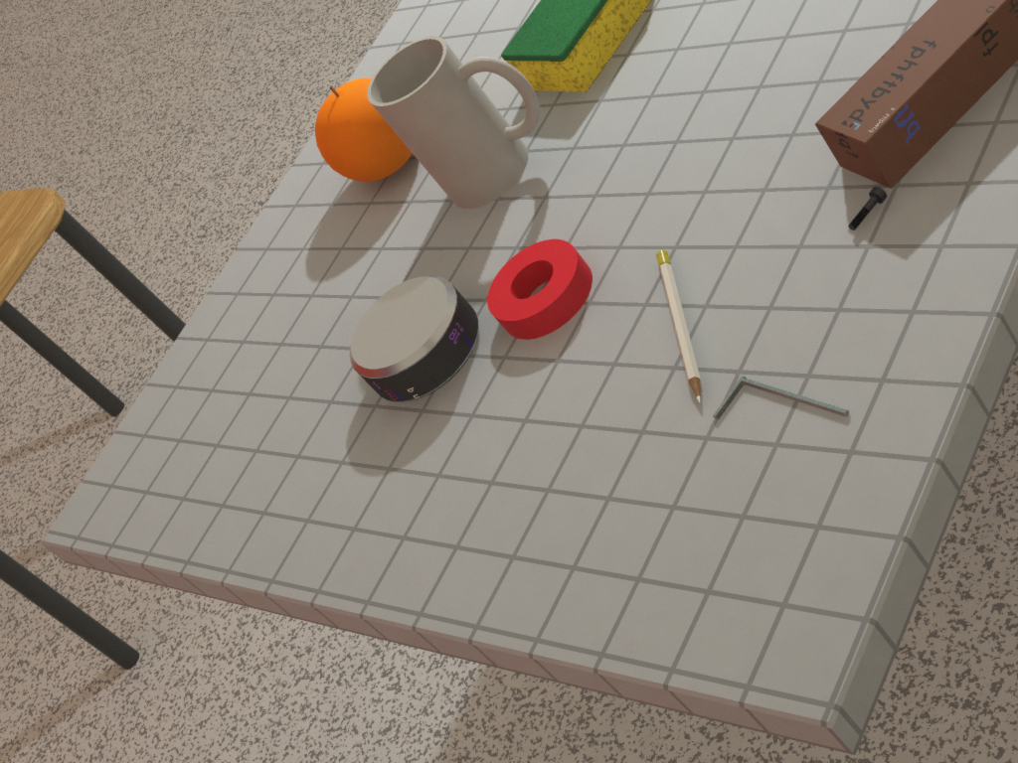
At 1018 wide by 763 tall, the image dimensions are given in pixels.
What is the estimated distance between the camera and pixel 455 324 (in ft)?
3.420

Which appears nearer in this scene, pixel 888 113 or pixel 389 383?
pixel 888 113

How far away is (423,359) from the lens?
1033mm

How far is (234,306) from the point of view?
49.87 inches

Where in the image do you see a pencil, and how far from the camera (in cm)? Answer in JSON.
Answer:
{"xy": [679, 323], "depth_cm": 95.3}

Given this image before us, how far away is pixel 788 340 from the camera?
90.5cm

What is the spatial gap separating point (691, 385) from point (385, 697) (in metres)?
0.978

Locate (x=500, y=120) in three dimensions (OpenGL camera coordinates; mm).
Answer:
(-6, 184, -1145)

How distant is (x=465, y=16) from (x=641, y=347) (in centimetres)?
49.0

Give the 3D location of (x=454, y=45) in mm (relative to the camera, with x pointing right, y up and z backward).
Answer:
(-44, 275, -1332)

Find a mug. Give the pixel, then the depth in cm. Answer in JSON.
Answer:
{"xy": [454, 119], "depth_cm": 111.2}

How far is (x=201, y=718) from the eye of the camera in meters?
1.950

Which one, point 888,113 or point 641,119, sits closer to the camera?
point 888,113

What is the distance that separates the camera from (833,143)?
94.9cm

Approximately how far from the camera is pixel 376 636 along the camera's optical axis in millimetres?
979

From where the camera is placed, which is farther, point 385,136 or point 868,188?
point 385,136

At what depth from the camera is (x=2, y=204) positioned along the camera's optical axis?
6.707ft

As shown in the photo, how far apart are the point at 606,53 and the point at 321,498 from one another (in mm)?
391

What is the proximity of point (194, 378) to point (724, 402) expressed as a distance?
19.31 inches
